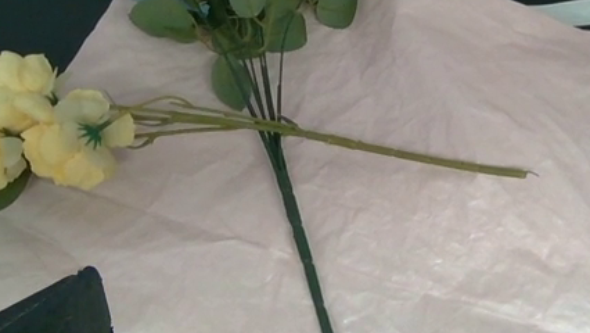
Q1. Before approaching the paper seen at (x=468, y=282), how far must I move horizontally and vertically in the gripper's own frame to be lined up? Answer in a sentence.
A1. The in-plane displacement from the gripper axis to the paper seen at (x=468, y=282) amounts to 0.072 m right and 0.181 m down.

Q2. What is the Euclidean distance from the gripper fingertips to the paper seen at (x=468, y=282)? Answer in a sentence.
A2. The distance from the fingertips to the paper seen at (x=468, y=282) is 0.283 m.

